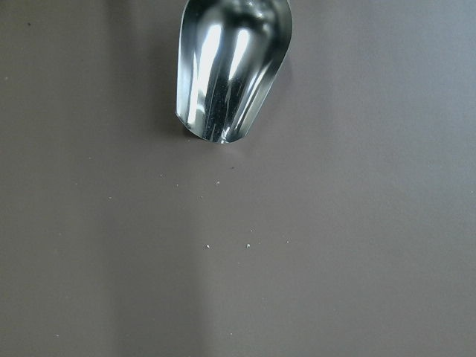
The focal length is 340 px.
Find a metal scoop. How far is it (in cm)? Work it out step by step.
Position in the image: (233, 40)
Edge pixels: (177, 68), (276, 72)
Size in the image = √((276 - 177)² + (72 - 68)²) = 99 px
Actual size ≈ 8.9 cm
Distance = focal length · actual size / size in the image = 340 · 8.9 / 99 = 30.6 cm
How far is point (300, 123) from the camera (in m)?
0.33
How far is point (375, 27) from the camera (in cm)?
33.4
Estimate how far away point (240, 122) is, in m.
0.32
